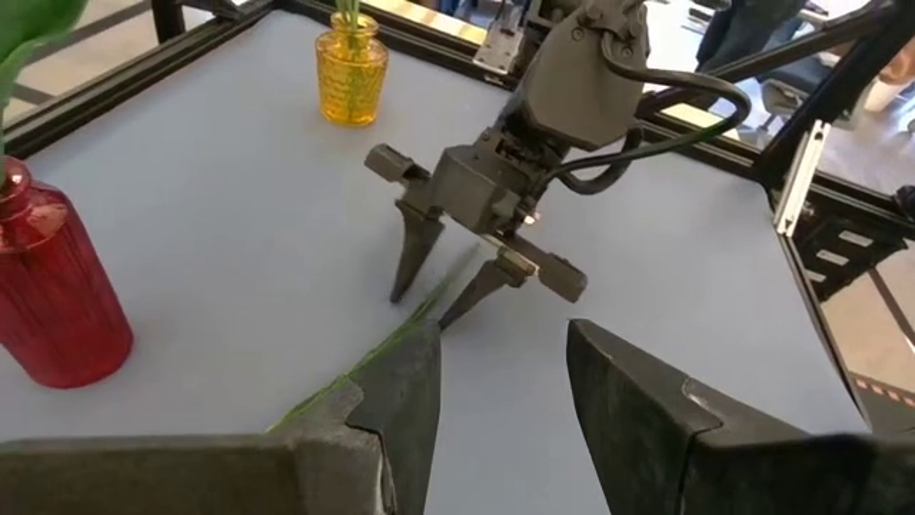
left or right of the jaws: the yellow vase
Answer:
Left
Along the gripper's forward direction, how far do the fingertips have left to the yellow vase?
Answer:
~40.1 cm
